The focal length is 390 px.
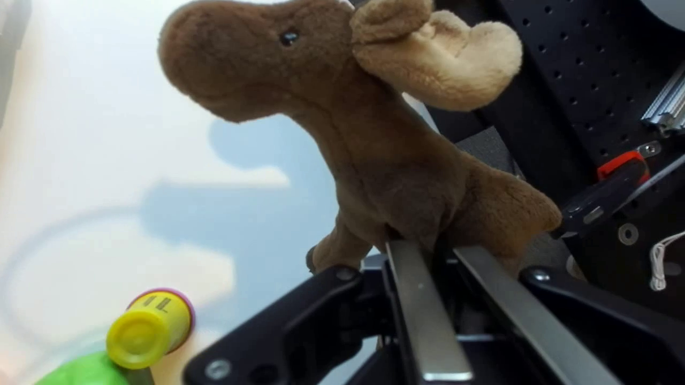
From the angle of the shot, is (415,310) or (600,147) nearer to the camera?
(415,310)

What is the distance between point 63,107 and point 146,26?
3.62 inches

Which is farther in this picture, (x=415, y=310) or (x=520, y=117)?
(x=520, y=117)

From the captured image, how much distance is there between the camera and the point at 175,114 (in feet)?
1.06

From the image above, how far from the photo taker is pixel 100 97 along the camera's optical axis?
1.028ft

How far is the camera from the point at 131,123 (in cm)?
31.5

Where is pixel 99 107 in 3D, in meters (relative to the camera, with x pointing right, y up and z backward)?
(-0.194, 0.070, -0.312)

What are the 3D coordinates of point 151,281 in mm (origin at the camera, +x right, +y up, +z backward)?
(-150, -68, -306)

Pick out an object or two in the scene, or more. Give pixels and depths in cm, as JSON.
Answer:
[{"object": "yellow tub", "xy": [155, 326], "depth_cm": 25.3}]

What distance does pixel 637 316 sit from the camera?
0.10m

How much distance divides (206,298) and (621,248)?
359mm

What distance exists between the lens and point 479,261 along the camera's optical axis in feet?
0.41

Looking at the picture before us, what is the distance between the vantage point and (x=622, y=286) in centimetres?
35.3

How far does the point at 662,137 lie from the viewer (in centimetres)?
34.4

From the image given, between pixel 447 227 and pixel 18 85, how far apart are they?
1.133ft

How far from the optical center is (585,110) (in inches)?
13.29

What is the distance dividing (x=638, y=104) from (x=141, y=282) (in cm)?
44.3
